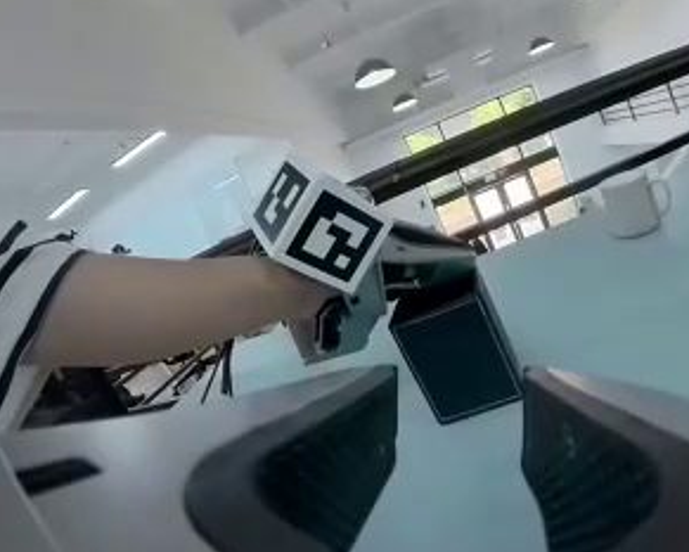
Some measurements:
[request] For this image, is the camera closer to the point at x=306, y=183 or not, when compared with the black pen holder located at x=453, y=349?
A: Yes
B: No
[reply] A
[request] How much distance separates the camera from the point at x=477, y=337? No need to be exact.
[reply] 0.3 metres.
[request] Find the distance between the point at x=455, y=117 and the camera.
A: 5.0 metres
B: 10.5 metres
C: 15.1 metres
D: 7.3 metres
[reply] D
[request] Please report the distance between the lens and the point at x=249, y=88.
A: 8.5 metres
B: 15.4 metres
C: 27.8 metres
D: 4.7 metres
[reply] D
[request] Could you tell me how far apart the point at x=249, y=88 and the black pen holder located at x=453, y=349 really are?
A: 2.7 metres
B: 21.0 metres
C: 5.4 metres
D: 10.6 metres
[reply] C
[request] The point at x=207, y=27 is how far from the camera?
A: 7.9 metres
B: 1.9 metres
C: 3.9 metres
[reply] C
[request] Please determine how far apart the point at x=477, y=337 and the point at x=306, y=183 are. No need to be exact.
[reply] 0.2 metres.
